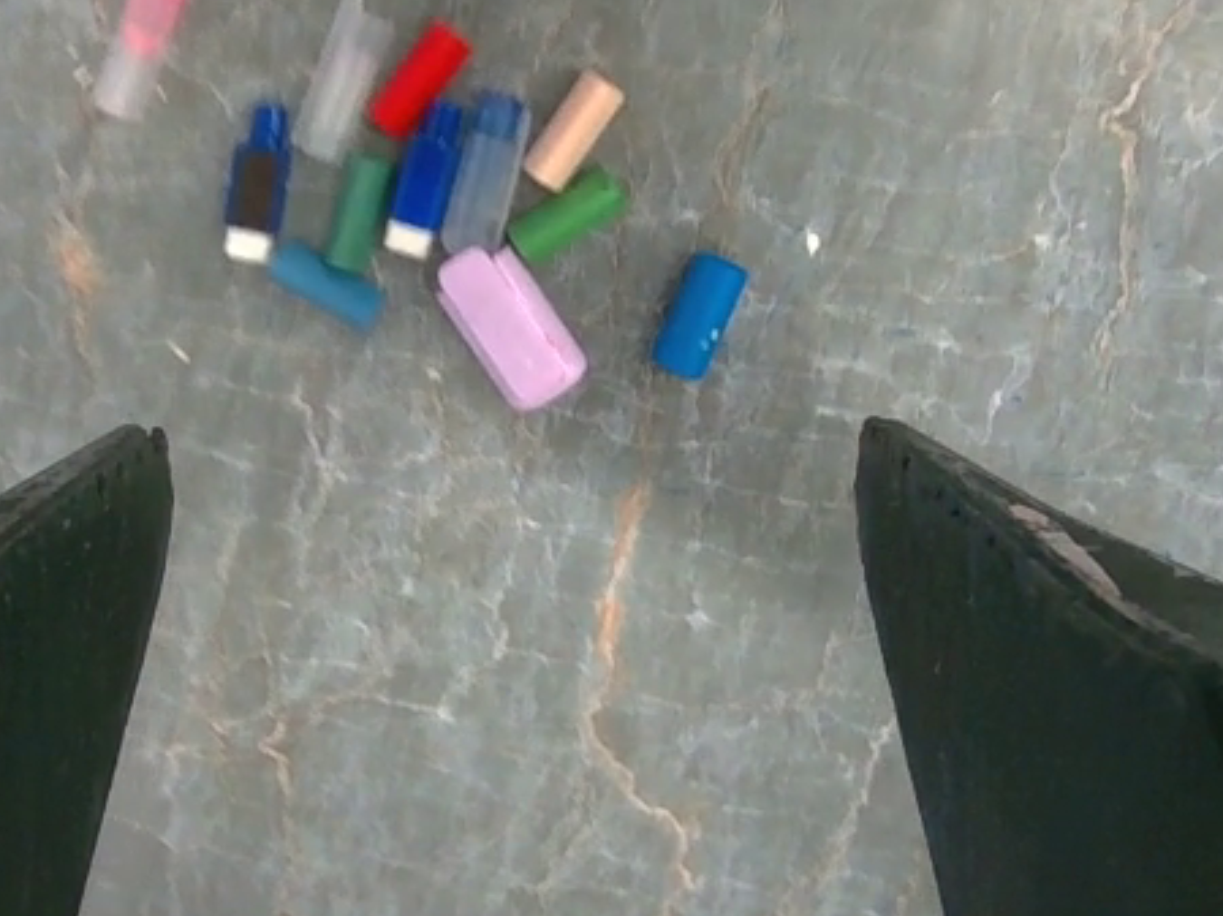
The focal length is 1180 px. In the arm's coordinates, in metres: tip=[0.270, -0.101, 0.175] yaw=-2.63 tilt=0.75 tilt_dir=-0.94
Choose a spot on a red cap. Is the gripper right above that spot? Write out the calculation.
Red cap: at (436, 55)
Spot straight below the gripper: (586, 282)
Gap right in the picture: about -0.038 m
Gap up in the picture: about 0.059 m
Picture right, in the arm's axes = (cos(yaw), sin(yaw)) = (cos(-2.63), sin(-2.63)) = (-0.872, -0.490)
Picture up, in the arm's axes = (-sin(yaw), cos(yaw)) = (0.490, -0.872)
Move = gap right * picture right + gap up * picture up = -0.038 * (-0.872, -0.490) + 0.059 * (0.490, -0.872) = (0.062, -0.033) m
Goal = tip + move = (0.270, -0.101) + (0.062, -0.033) = (0.332, -0.134) m
Length of the move = sqrt(0.062^2 + (-0.033)^2) = 0.070 m
Lined up (within 0.02 m)? 0.070 >= 0.02, so no
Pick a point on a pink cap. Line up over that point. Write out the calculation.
Pink cap: at (493, 300)
Spot straight below the gripper: (586, 282)
Gap right in the picture: about -0.022 m
Gap up in the picture: about -0.003 m
Picture right, in the arm's axes = (cos(yaw), sin(yaw)) = (cos(-2.63), sin(-2.63)) = (-0.872, -0.490)
Picture up, in the arm's axes = (-sin(yaw), cos(yaw)) = (0.490, -0.872)
Move = gap right * picture right + gap up * picture up = -0.022 * (-0.872, -0.490) + (-0.003) * (0.490, -0.872) = (0.018, 0.013) m
Goal = tip + move = (0.270, -0.101) + (0.018, 0.013) = (0.288, -0.088) m
Length of the move = sqrt(0.018^2 + 0.013^2) = 0.022 m
Lined up before the move (within 0.02 m)? 0.022 >= 0.02, so no
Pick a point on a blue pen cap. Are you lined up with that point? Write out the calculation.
Blue pen cap: at (702, 311)
Spot straight below the gripper: (586, 282)
Gap right in the picture: about 0.030 m
Gap up in the picture: about -0.005 m
Picture right, in the arm's axes = (cos(yaw), sin(yaw)) = (cos(-2.63), sin(-2.63)) = (-0.872, -0.490)
Picture up, in the arm's axes = (-sin(yaw), cos(yaw)) = (0.490, -0.872)
Move = gap right * picture right + gap up * picture up = 0.030 * (-0.872, -0.490) + (-0.005) * (0.490, -0.872) = (-0.029, -0.010) m
Goal = tip + move = (0.270, -0.101) + (-0.029, -0.010) = (0.241, -0.111) m
Length of the move = sqrt((-0.029)^2 + (-0.010)^2) = 0.031 m
Lined up (within 0.02 m)? 0.031 >= 0.02, so no
